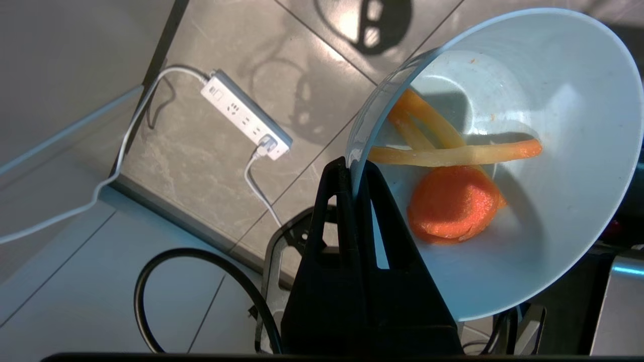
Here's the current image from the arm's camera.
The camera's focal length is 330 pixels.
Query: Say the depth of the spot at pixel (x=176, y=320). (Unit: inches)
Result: 29.9 inches.
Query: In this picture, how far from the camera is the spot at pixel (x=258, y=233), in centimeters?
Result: Roughly 94.8 centimeters.
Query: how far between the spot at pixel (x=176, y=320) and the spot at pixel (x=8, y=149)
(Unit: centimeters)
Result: Straight line: 52.8 centimeters.
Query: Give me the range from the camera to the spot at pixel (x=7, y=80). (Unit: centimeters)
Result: Looks like 30.4 centimeters.
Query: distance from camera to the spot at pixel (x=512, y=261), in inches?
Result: The camera is 8.1 inches from the spot at pixel (x=512, y=261).
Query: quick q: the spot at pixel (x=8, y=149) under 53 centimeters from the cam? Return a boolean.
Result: True
